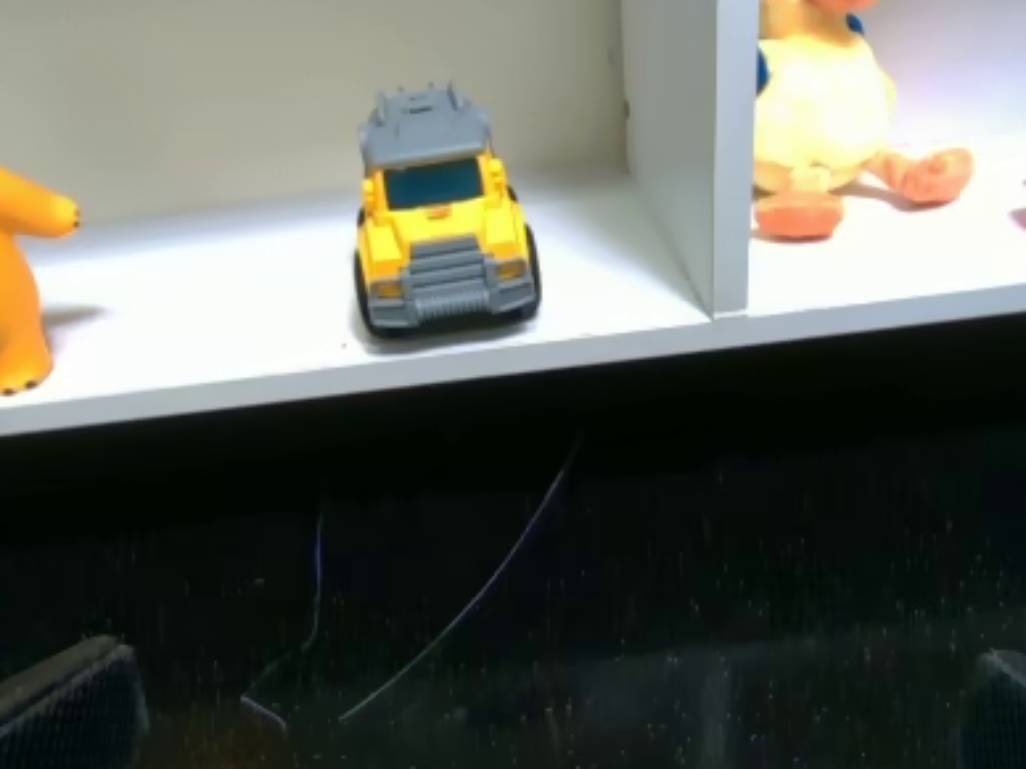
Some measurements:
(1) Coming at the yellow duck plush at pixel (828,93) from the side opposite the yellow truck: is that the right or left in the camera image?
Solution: right
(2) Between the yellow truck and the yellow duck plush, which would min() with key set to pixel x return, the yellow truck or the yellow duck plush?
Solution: the yellow truck
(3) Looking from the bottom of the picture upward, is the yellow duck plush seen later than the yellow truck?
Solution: yes
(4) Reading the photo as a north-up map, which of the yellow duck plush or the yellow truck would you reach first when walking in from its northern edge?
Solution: the yellow duck plush
